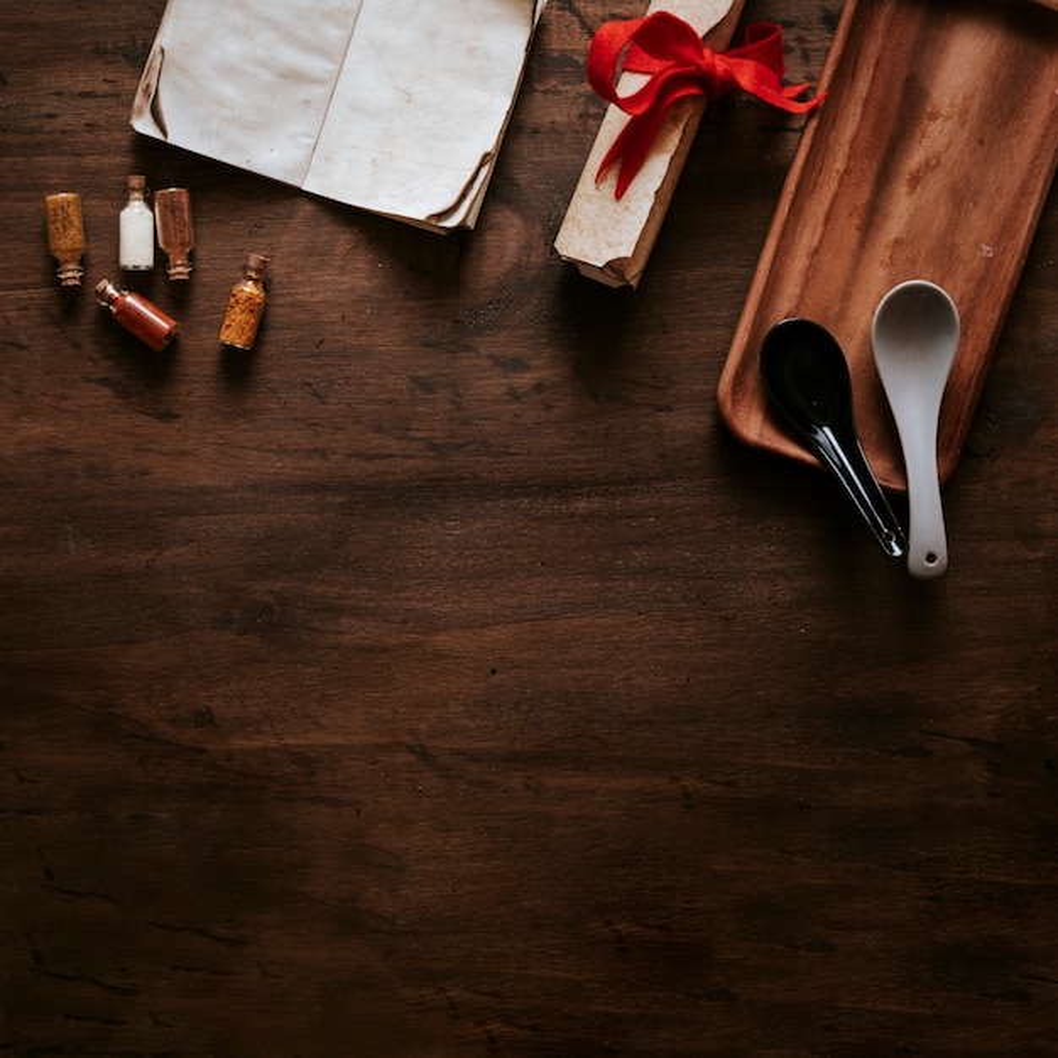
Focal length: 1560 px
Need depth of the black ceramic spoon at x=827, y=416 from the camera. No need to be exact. The black ceramic spoon at x=827, y=416 lies at roughly 70cm from the camera.
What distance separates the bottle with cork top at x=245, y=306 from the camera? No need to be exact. Looking through the camera, the bottle with cork top at x=245, y=306 is about 72cm away.
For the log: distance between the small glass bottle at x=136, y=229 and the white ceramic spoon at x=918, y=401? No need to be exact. As the crow flies, the small glass bottle at x=136, y=229 to the white ceramic spoon at x=918, y=401 is 36cm.
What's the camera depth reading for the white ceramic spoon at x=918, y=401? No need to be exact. From where the picture was taken, the white ceramic spoon at x=918, y=401 is about 69cm away.
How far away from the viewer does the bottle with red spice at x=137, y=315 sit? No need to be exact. The bottle with red spice at x=137, y=315 lies at roughly 72cm from the camera.
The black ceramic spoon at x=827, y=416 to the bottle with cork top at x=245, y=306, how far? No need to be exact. The distance separating the black ceramic spoon at x=827, y=416 and the bottle with cork top at x=245, y=306 is roughly 27cm.
